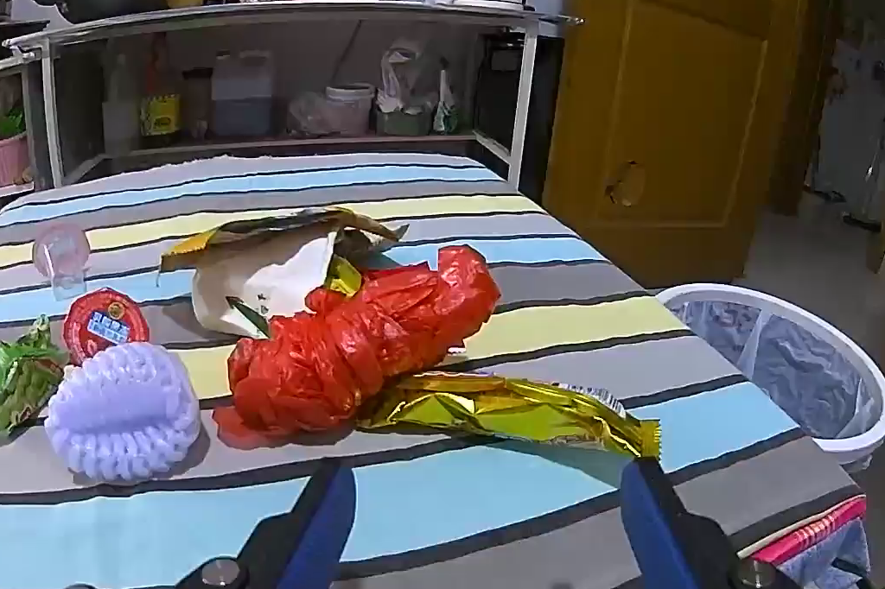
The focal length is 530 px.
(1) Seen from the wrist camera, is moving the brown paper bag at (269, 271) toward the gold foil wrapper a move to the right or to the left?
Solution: right
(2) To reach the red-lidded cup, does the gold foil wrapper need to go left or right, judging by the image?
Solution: left
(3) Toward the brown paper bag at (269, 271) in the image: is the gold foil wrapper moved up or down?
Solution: up
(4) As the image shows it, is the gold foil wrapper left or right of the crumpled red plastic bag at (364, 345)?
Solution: right
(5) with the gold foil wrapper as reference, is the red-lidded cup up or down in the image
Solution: up
